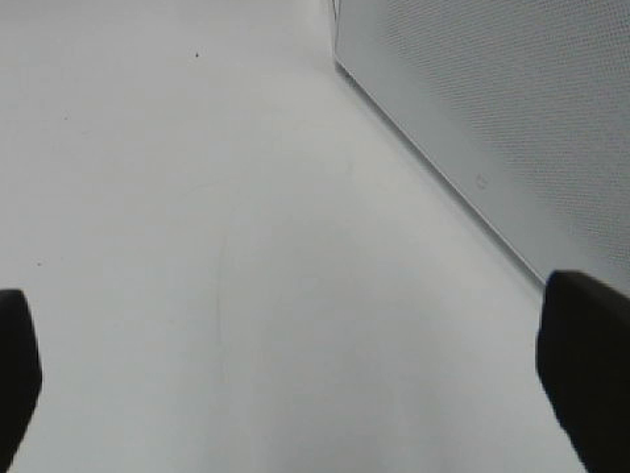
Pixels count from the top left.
**Question:** Looking at this photo, would you say pixel 386,353 is nearer to the camera than pixel 580,150? Return JSON.
**Answer:** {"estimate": false}

**Question:** How much distance separates the camera from pixel 61,310? Answer in mm. Return JSON.
**Answer:** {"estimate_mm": 395}

**Question:** how much further back is pixel 290,84 compared to pixel 344,245
Answer in mm. Return JSON.
**Answer:** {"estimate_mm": 93}

**Question:** Judging from the image, how far is pixel 157,82 from pixel 386,353? Answer in mm. Return JSON.
**Answer:** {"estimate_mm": 291}

**Question:** How far is pixel 12,150 from where the picture was taken? Answer in mm. Return JSON.
**Answer:** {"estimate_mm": 471}

**Question:** Pixel 157,82 is how far from the camera? Answer in mm. Return JSON.
**Answer:** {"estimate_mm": 522}

